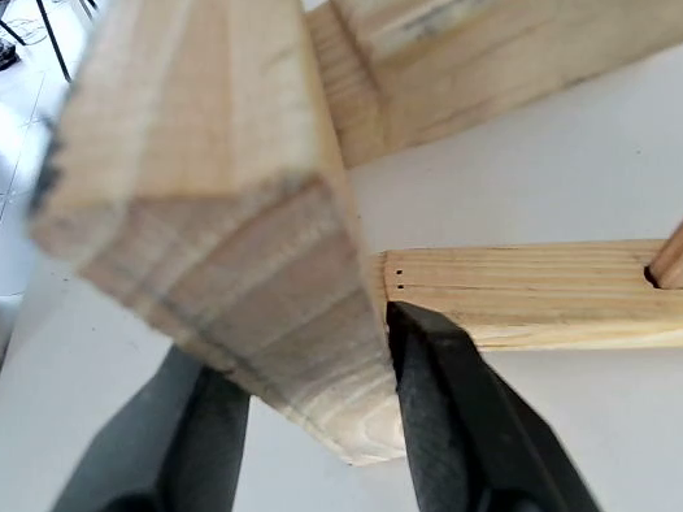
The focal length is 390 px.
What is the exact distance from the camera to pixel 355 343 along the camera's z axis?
6.5cm

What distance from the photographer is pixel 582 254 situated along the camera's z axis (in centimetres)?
12.3

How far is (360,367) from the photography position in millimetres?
71

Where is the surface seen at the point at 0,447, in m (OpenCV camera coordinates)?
(-0.139, 0.078, 0.153)

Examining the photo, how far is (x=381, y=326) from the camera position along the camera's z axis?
6.4 cm

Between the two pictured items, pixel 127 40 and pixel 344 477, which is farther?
pixel 344 477

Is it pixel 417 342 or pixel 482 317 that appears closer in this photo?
pixel 417 342

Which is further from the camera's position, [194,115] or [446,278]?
[446,278]

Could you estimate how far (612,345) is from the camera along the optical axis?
4.58 inches

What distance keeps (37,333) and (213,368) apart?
171mm

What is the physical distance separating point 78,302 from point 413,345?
18.0cm

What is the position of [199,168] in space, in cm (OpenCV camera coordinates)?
(-1.5, -0.9, 4.2)

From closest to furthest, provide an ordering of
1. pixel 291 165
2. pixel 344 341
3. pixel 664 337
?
pixel 291 165 < pixel 344 341 < pixel 664 337

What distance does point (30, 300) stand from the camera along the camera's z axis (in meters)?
0.195

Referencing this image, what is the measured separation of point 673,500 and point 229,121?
0.138 meters

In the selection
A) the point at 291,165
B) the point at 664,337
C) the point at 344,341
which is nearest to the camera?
the point at 291,165

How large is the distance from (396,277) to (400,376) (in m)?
0.050

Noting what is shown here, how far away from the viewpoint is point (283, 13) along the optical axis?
0.167ft

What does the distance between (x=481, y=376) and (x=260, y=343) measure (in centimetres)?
3.7

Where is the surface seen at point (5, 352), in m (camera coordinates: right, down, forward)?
(-0.158, 0.045, 0.180)

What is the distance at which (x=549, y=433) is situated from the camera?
0.062 metres

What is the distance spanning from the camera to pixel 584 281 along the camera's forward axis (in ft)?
0.383

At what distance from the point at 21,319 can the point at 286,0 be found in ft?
0.698
